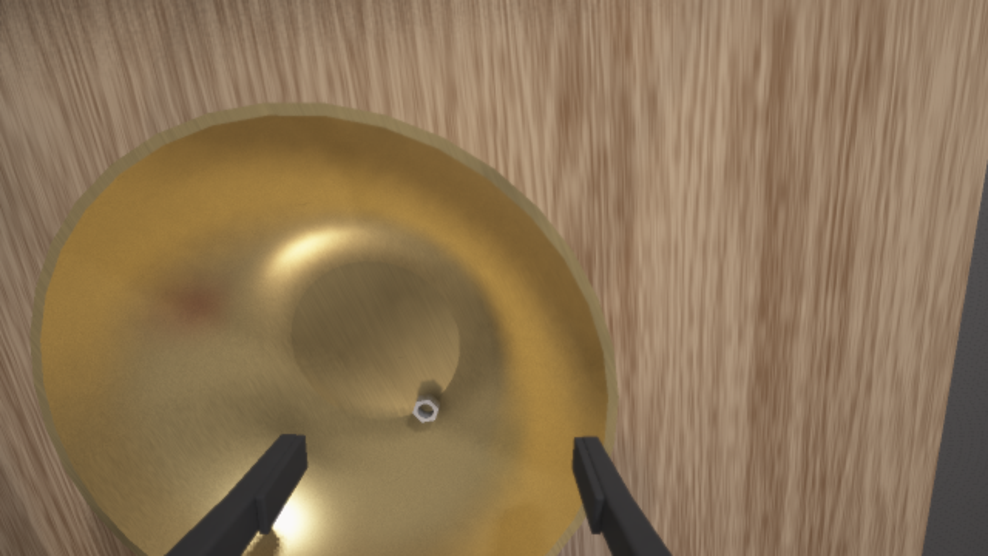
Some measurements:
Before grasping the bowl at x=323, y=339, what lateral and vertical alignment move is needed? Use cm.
5.4 cm left, 1.0 cm up
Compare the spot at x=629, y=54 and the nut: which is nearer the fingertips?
The nut
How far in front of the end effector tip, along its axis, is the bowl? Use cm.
6.2 cm
